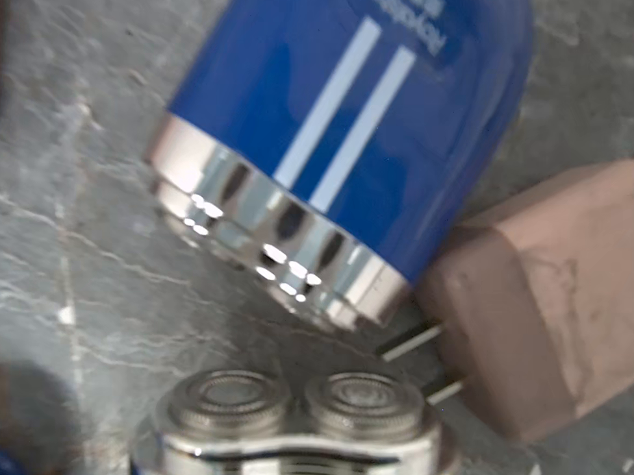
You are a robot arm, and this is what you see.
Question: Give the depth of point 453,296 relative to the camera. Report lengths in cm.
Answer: 8.3 centimetres

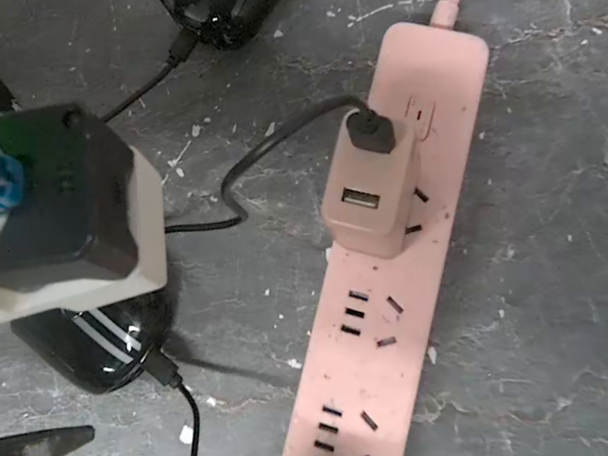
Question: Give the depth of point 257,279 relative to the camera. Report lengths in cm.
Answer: 28.2 centimetres

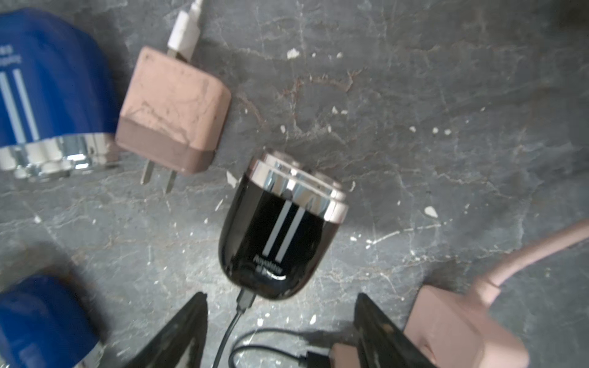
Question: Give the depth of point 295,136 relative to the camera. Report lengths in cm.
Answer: 12.2 centimetres

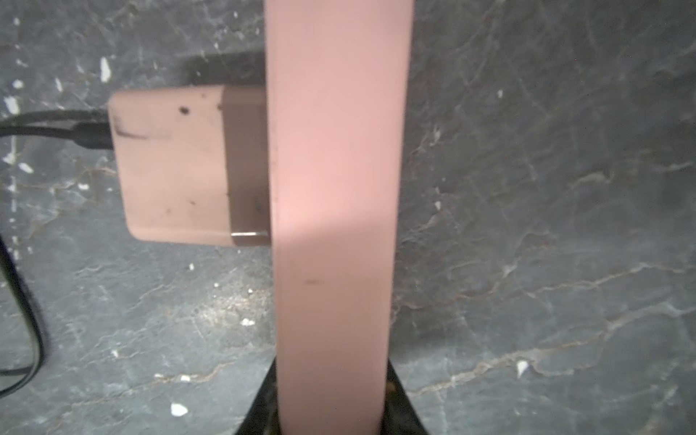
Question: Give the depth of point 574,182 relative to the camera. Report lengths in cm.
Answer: 9.5 centimetres

